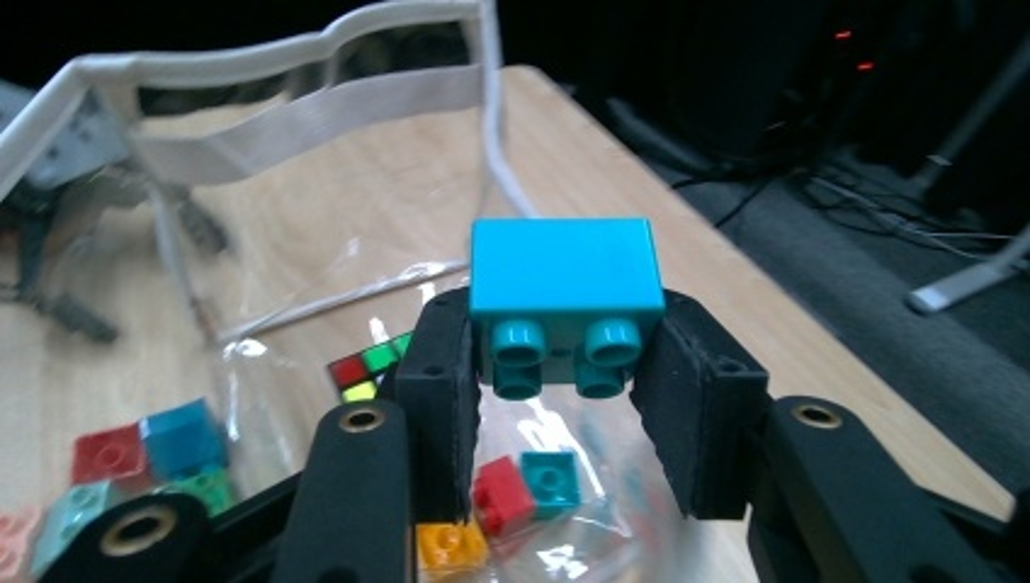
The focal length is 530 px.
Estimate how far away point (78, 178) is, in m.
0.321
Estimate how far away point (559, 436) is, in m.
0.336
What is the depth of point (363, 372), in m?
0.282
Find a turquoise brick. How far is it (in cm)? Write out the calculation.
Pixel: (567, 304)
Endpoints: (470, 308), (664, 308)
Size in the image = 664 - 470 = 194 px
Physical size ≈ 2.8 cm
Depth = focal length × physical size / size in the image = 530 × 2.8 / 194 = 7.6 cm
